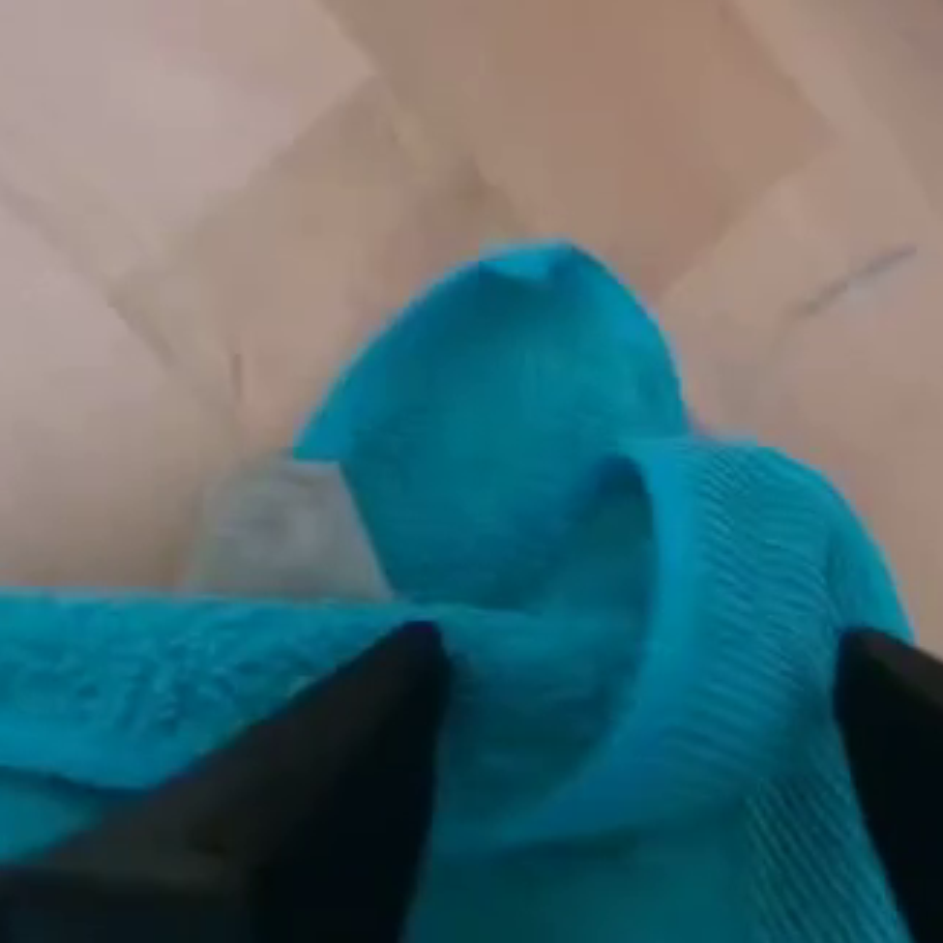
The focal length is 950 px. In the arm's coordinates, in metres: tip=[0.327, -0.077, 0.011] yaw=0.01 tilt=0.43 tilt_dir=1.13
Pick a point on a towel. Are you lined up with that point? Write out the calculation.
Towel: at (602, 535)
Spot straight below the gripper: (666, 668)
Gap right in the image: about -0.006 m
Gap up in the image: about 0.015 m
Image right, in the arm's axes = (cos(yaw), sin(yaw)) = (cos(0.01), sin(0.01)) = (1.000, 0.010)
Image up, in the arm's axes = (-sin(yaw), cos(yaw)) = (-0.010, 1.000)
Move = gap right * image right + gap up * image up = -0.006 * (1.000, 0.010) + 0.015 * (-0.010, 1.000) = (-0.006, 0.015) m
Goal = tip + move = (0.327, -0.077) + (-0.006, 0.015) = (0.321, -0.062) m
Distance to move = sqrt((-0.006)^2 + 0.015^2) = 0.016 m
Lined up (within 0.02 m)? 0.016 < 0.02, so yes
